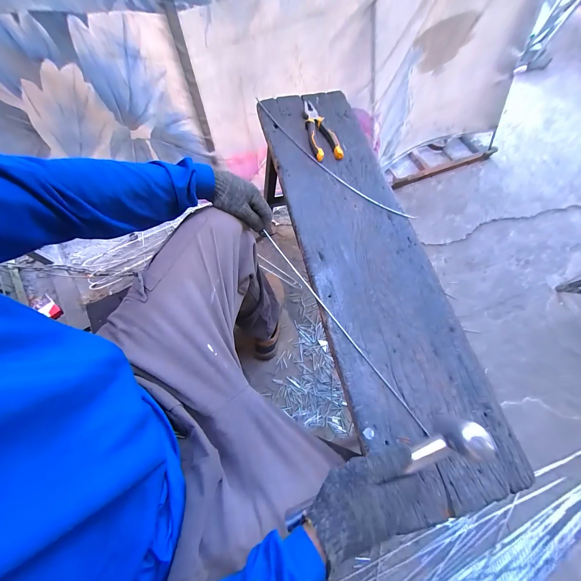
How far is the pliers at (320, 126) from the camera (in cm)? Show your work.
Opposite edges: (309, 101), (336, 159)
True size across the line of sight ≈ 16.4 cm
Size in the image = √((336 - 309)² + (159 - 101)²) = 64 px
Focal length ≈ 250 px
Depth = focal length · true size / size in the image = 250 · 16.4 / 64 = 64.1 cm
